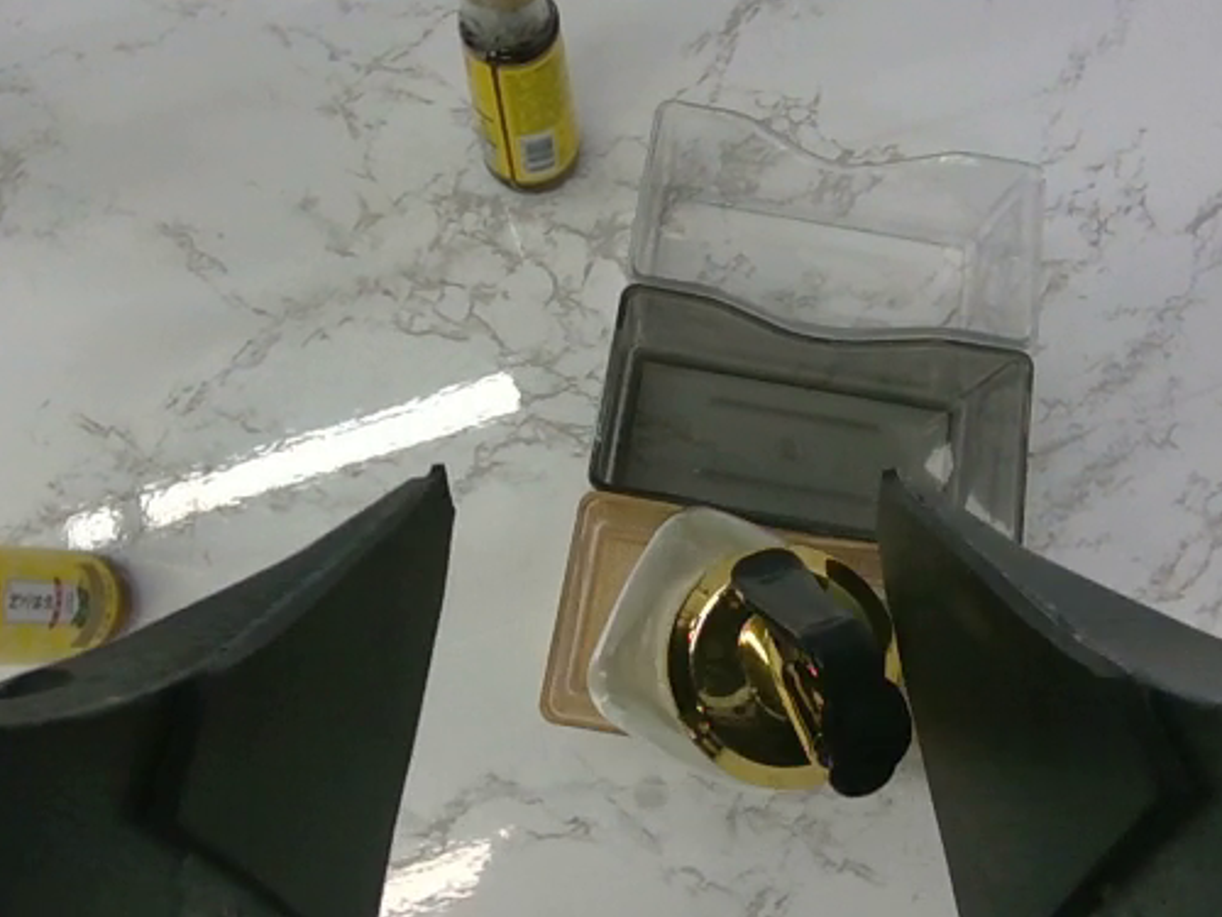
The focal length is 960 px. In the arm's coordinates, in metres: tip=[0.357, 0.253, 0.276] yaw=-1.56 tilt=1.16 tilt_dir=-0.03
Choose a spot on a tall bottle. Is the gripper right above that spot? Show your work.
Tall bottle: pixel (512, 30)
Spot straight below the gripper: (613, 609)
Error right in the image ≈ -0.040 m
Error up in the image ≈ 0.188 m
Image right, in the arm's axes = (cos(yaw), sin(yaw)) = (cos(-1.56), sin(-1.56)) = (0.011, -1.000)
Image up, in the arm's axes = (-sin(yaw), cos(yaw)) = (1.000, 0.011)
Move = error right × image right + error up × image up = -0.040 × (0.011, -1.000) + 0.188 × (1.000, 0.011) = (0.188, 0.042) m
Goal = tip + move = (0.357, 0.253) + (0.188, 0.042) = (0.545, 0.295) m
Distance to move = √(0.188² + 0.042²) = 0.193 m
Lined up (within 0.02 m)? 0.193 ≥ 0.02, so no
